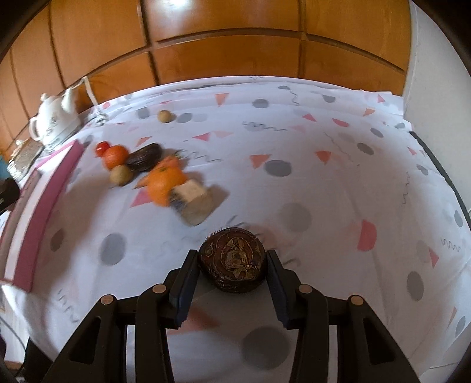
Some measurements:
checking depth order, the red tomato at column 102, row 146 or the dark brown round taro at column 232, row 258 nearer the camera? The dark brown round taro.
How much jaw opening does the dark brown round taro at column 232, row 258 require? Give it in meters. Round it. Approximately 0.04m.
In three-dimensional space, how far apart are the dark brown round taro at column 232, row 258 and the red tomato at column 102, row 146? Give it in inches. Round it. Approximately 11in.
